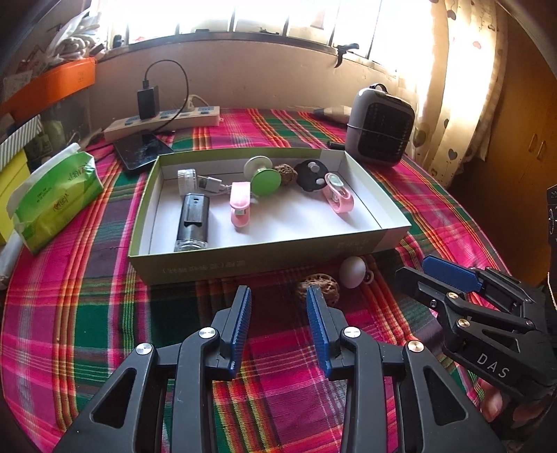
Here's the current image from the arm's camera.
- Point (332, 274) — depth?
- About 0.173 metres.
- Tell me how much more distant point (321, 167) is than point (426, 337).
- About 0.107 metres.
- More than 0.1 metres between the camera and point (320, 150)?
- Yes.
